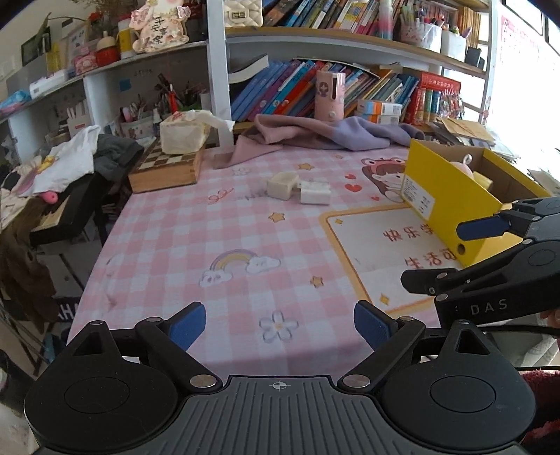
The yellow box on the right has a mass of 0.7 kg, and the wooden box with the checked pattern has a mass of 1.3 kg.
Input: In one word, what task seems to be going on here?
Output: Manipulation
Input: Work out whether the cream block seen at (280,184) or the yellow box seen at (441,203) is the more distant one.
Output: cream block
Input: Camera distance of the chessboard box seen at (168,168)? Answer in cm.
Output: 47.3
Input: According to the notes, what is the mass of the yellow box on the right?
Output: 0.7 kg
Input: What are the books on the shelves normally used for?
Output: Reading
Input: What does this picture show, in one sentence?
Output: A robot's black gripper faces a cluttered table with a pink checked, patterned surface, with shelves of books and other items behind it.
